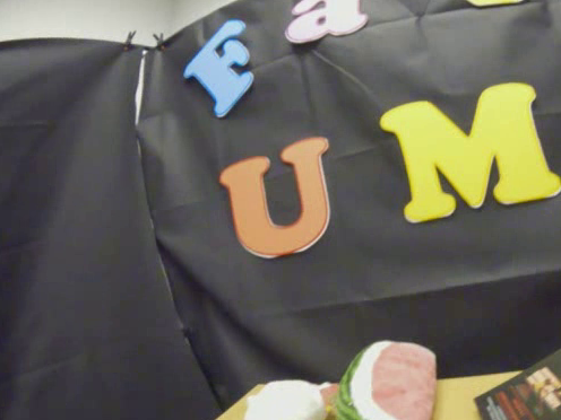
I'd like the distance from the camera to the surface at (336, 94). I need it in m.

0.886 meters.

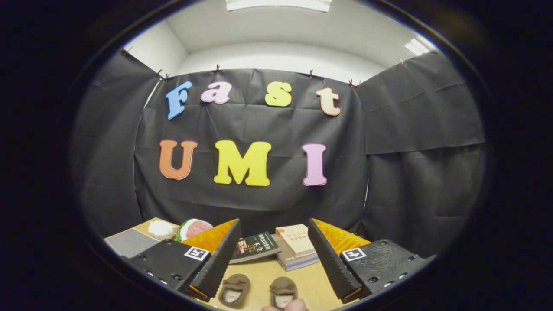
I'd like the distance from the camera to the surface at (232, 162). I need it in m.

0.835 meters.

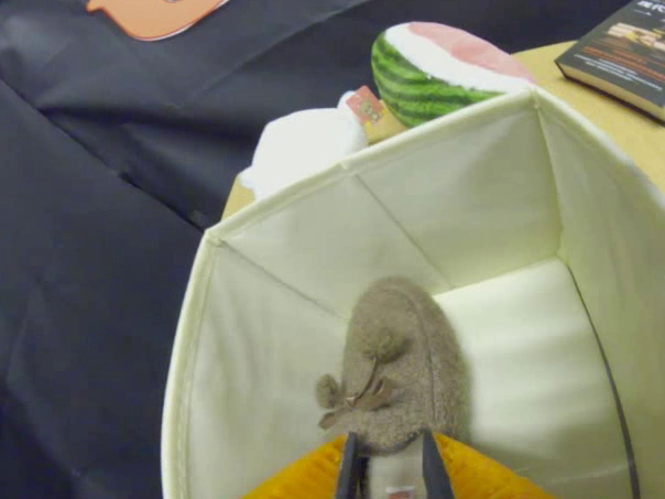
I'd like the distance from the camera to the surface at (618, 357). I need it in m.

0.126 meters.

